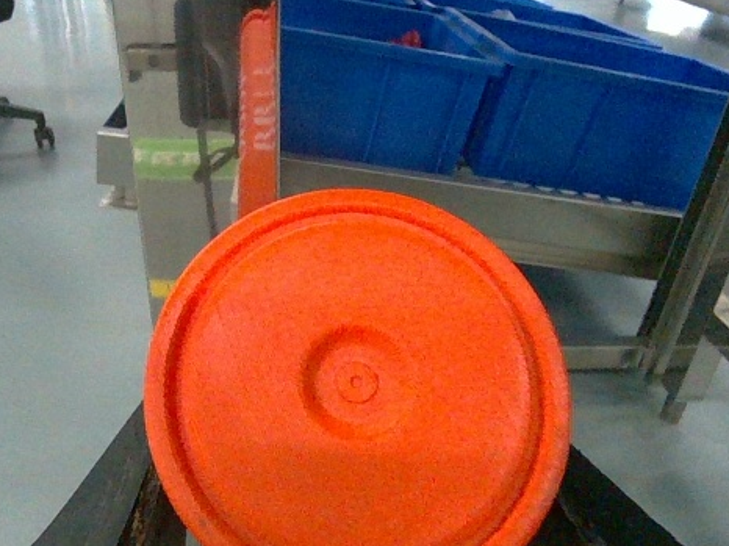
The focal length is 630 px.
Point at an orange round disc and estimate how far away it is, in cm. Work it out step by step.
Position in the image: (359, 385)
Endpoints: (146, 404), (570, 404)
Apparent size = 570 - 146 = 424 px
True size ≈ 4.5 cm
Distance from the camera = focal length × true size / apparent size = 630 × 4.5 / 424 = 6.7 cm
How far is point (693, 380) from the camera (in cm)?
84.4
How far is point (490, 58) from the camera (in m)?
0.800
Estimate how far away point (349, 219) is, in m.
0.070
